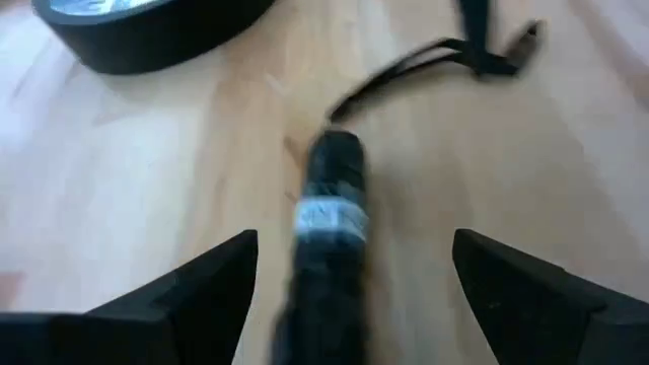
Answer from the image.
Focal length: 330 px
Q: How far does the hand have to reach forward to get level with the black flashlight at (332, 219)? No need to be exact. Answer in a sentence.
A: That'd be 14 millimeters.
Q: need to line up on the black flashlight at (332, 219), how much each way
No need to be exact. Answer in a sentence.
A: Correction is 8 millimeters to the left and 2 millimeters up.
